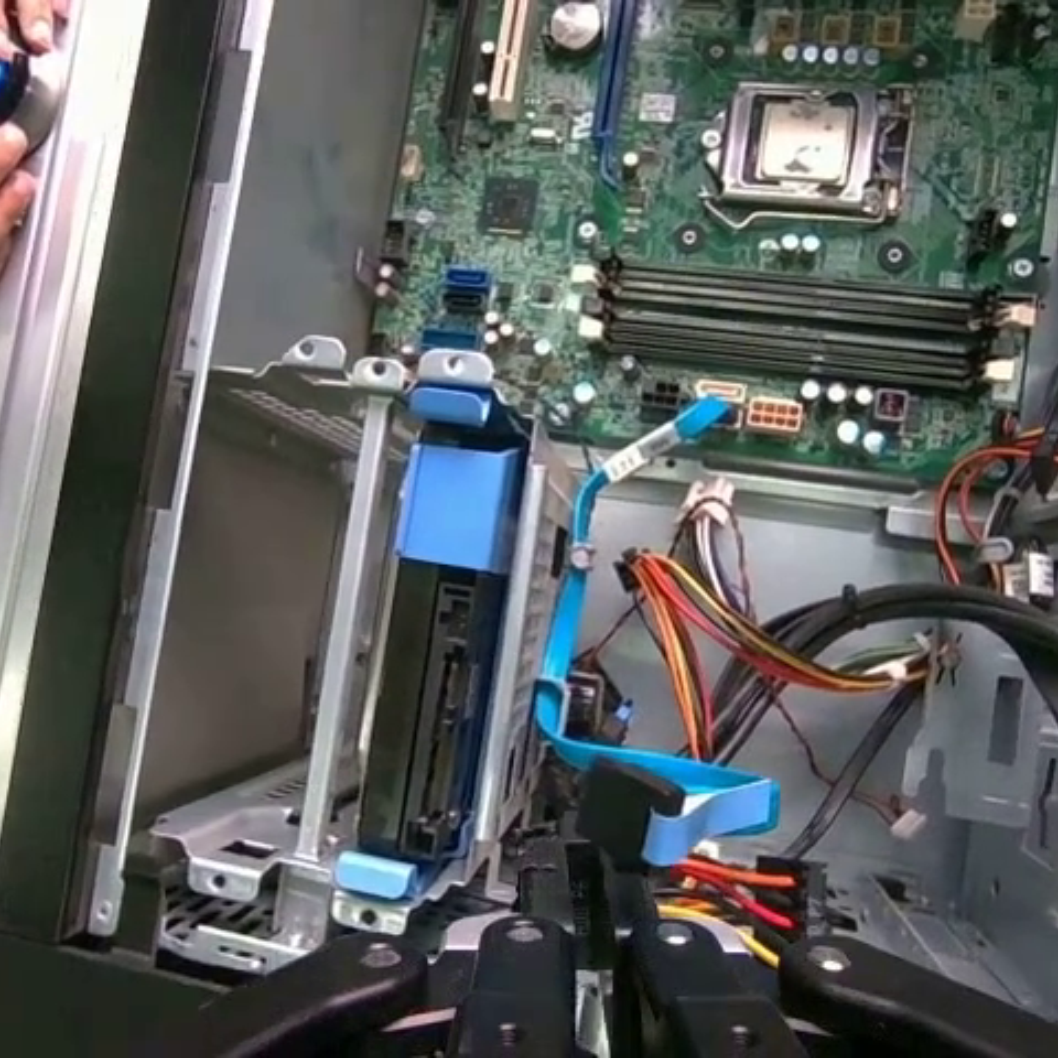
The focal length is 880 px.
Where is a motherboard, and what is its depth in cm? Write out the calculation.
Location: (772, 208)
Edges: (398, 194), (1040, 244)
Span in the image = √((1040 - 398)² + (244 - 194)²) = 644 px
Physical span ≈ 24.5 cm
Distance from the camera = focal length × physical span / span in the image = 880 × 24.5 / 644 = 33.5 cm
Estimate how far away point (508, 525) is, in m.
0.203
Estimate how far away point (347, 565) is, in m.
0.203
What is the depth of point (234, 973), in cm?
18.6
